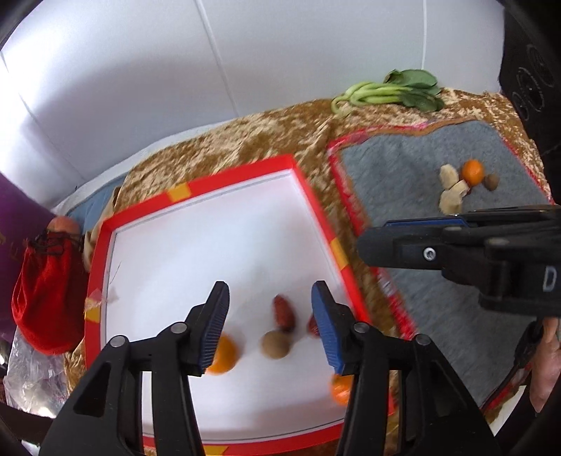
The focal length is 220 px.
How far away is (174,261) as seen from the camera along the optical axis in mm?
207

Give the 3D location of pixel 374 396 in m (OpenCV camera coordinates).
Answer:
(0.030, 0.048, 0.042)

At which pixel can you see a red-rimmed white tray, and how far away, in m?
(196,189), 0.237 m

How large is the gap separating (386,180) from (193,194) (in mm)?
223

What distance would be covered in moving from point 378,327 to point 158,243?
0.24 meters

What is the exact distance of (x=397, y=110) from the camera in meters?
0.29

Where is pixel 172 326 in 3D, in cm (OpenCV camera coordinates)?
(-3.9, 3.9, 7.4)

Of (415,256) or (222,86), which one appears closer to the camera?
(415,256)

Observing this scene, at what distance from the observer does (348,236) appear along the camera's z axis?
0.19 m

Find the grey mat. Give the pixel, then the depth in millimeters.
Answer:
(413,168), 214 millimeters

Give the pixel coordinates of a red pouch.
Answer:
(45,288)

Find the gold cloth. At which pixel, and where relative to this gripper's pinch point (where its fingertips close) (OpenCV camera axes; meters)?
[245, 140], offset (-0.034, -0.158, 0.150)

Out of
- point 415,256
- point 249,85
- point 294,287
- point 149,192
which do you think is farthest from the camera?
point 249,85

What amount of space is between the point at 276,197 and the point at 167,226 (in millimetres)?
130

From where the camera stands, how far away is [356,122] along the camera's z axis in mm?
262

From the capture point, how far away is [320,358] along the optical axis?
0.458 feet

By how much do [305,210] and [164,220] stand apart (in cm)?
16.6

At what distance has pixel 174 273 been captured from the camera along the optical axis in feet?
0.66

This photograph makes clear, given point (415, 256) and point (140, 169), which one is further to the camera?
point (140, 169)

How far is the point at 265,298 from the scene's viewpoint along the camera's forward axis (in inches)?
6.84

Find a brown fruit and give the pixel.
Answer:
(492, 182)

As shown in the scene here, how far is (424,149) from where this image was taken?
0.727 feet
